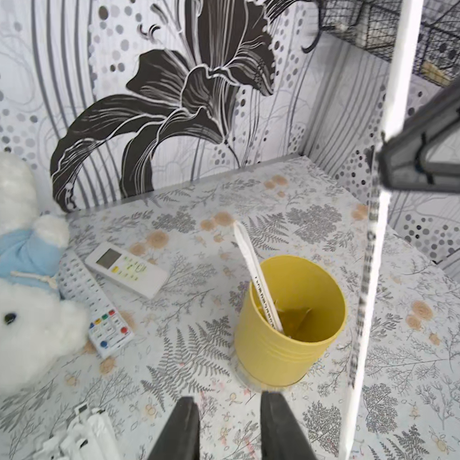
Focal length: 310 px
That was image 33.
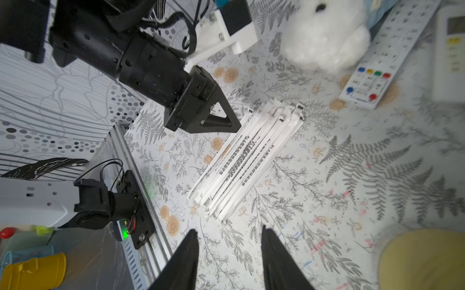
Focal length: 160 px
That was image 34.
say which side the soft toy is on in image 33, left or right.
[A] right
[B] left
[B]
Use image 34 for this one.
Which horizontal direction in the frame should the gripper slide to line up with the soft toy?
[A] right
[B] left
[A]
